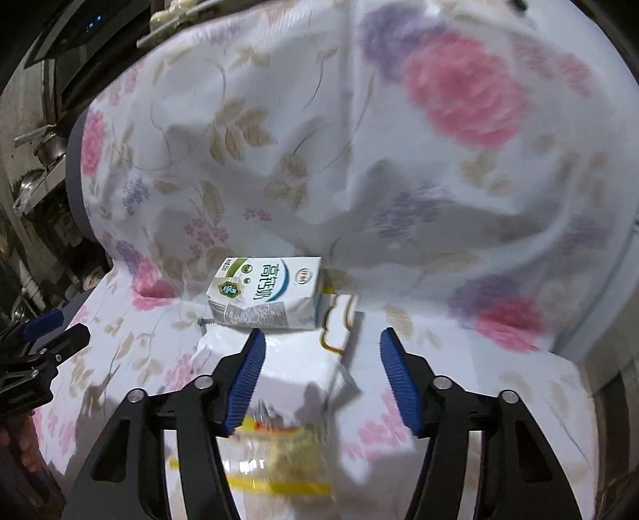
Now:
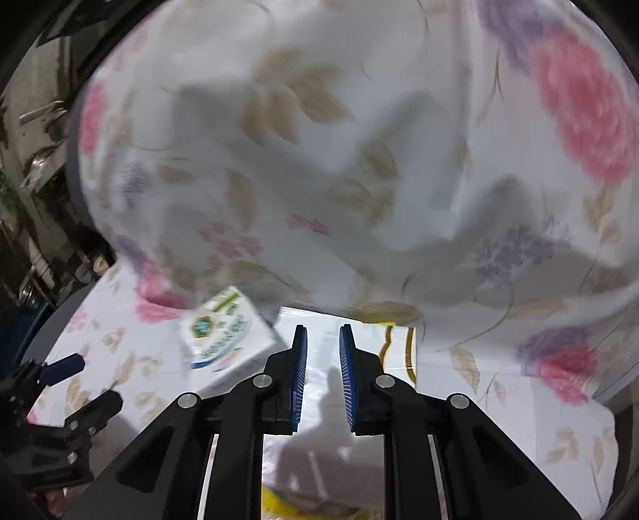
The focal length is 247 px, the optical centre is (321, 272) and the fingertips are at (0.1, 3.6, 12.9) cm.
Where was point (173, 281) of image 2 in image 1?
[164, 271]
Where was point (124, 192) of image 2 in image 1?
[126, 203]
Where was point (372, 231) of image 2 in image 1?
[297, 213]
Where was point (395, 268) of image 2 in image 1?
[319, 239]
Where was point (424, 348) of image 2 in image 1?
[361, 309]
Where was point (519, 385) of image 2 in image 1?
[457, 336]
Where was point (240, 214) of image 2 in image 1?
[212, 212]
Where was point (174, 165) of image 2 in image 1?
[166, 180]
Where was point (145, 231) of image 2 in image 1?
[143, 232]
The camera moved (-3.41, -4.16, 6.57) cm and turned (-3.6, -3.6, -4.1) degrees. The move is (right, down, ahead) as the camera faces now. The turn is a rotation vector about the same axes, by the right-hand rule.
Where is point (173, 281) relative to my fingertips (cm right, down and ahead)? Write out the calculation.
Match in image 1: (164, 271)
Lens distortion: too large to triangulate
Depth by eye ≈ 22.4 cm
Right of the camera ≈ -15.5 cm
Down from the camera ≈ 0.9 cm
From the fingertips = (right, down, depth) - fingertips = (-15.5, 0.9, 22.4) - (0.1, 3.6, 12.9) = (-15.6, -2.7, 9.5) cm
Would closing now pinch that exact spot? no
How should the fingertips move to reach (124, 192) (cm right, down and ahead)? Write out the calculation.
Match in image 1: (126, 203)
Lens distortion: too large to triangulate
Depth by eye ≈ 17.4 cm
Right of the camera ≈ -19.3 cm
Down from the camera ≈ -7.8 cm
From the fingertips = (right, down, depth) - fingertips = (-19.3, -7.8, 17.4) - (0.1, 3.6, 12.9) = (-19.4, -11.4, 4.5) cm
Would closing now pinch that exact spot? no
